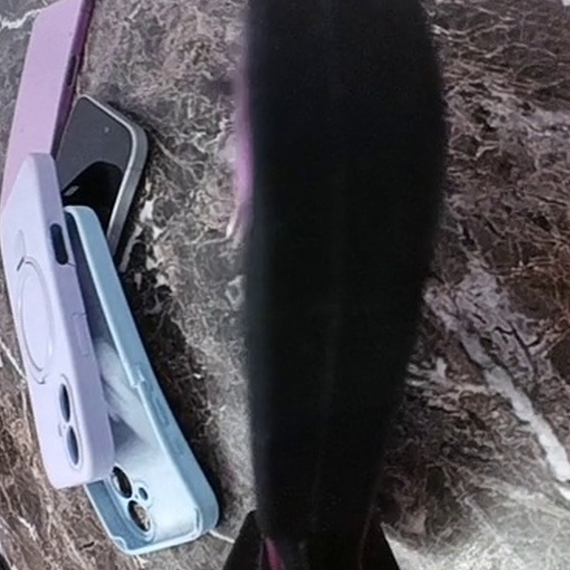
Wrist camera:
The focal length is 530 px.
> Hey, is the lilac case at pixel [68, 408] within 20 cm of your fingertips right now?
yes
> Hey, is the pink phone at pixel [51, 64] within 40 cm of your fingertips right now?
yes
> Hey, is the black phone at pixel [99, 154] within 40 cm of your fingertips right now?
yes
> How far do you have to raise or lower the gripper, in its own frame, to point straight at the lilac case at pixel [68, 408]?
down 5.4 cm
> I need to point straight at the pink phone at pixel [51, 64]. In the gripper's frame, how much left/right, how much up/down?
left 15.2 cm and up 7.5 cm
